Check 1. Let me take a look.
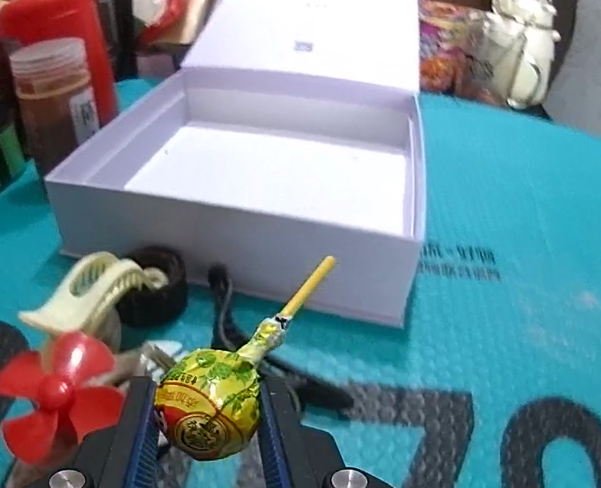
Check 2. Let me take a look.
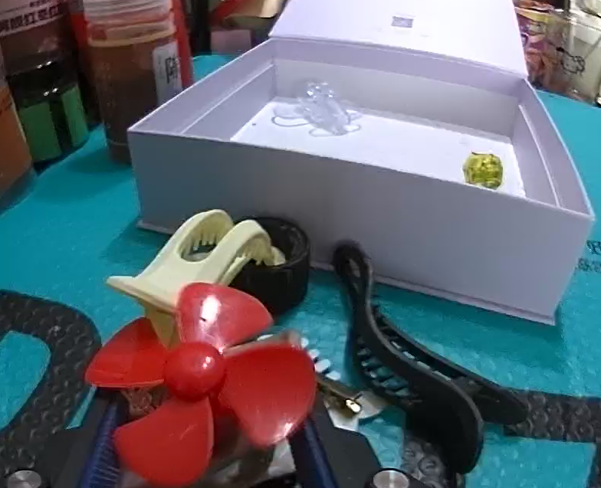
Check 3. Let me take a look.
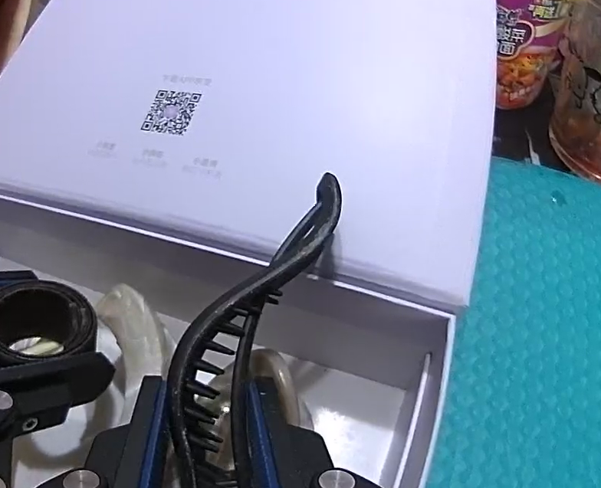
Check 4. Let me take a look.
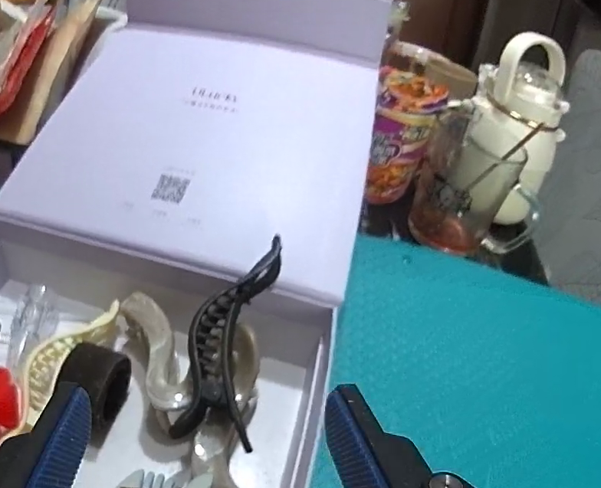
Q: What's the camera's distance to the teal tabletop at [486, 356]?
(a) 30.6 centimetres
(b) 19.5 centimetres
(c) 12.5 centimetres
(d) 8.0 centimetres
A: a
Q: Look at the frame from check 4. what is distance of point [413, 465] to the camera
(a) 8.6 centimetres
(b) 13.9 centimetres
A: a
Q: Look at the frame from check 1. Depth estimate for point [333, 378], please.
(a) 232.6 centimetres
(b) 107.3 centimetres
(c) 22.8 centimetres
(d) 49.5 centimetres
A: c
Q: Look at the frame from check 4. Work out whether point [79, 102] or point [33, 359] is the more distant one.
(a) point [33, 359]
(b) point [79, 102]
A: b
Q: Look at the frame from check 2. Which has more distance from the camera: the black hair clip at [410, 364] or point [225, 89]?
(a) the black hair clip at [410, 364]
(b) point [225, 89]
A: b
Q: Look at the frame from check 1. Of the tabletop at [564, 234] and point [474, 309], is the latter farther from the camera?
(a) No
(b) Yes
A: a
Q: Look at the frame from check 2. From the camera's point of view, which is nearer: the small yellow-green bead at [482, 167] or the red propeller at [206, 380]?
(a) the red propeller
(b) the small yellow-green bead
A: a
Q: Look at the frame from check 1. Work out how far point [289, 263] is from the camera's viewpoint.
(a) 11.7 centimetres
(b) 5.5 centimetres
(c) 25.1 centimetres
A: c
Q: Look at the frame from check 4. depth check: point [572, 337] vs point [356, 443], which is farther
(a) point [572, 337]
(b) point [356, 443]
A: a
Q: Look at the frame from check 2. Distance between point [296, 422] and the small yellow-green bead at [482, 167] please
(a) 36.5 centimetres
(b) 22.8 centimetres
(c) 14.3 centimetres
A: b
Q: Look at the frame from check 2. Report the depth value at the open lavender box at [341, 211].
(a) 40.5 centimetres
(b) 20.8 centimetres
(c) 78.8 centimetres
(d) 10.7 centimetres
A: b
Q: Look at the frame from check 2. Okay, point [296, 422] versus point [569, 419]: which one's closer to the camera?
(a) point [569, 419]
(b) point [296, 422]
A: b
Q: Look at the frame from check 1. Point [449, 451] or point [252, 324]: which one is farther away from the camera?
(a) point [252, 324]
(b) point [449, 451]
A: a
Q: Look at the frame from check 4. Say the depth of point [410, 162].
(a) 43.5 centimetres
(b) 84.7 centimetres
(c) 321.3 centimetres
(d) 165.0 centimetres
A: a
